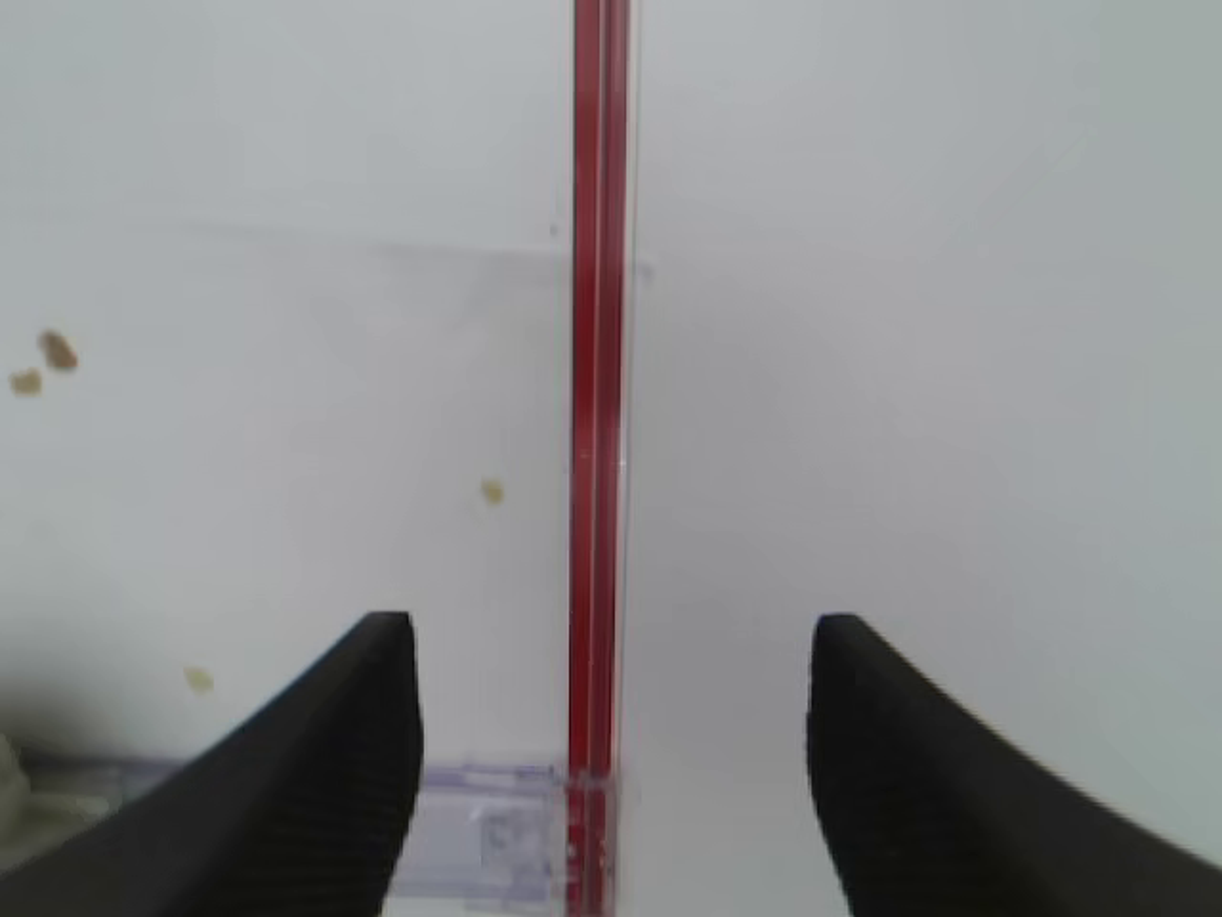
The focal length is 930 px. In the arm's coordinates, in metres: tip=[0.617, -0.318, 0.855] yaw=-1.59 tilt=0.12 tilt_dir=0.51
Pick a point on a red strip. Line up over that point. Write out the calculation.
Red strip: pixel (600, 115)
Going straight down, the gripper lands at: (636, 475)
Offset right in the picture ≈ -0.008 m
Offset up in the picture ≈ 0.074 m
Picture right, in the arm's axes = (cos(yaw), sin(yaw)) = (cos(-1.59), sin(-1.59)) = (-0.019, -1.000)
Picture up, in the arm's axes = (-sin(yaw), cos(yaw)) = (1.000, -0.019)
Move = offset right · picture right + offset up · picture up = -0.008 · (-0.019, -1.000) + 0.074 · (1.000, -0.019) = (0.074, 0.007) m
Target = tip + move = (0.617, -0.318) + (0.074, 0.007) = (0.691, -0.311) m
Length of the move = √(0.074² + 0.007²) = 0.074 m
Already lined up (within 0.02 m)? 0.074 ≥ 0.02, so no
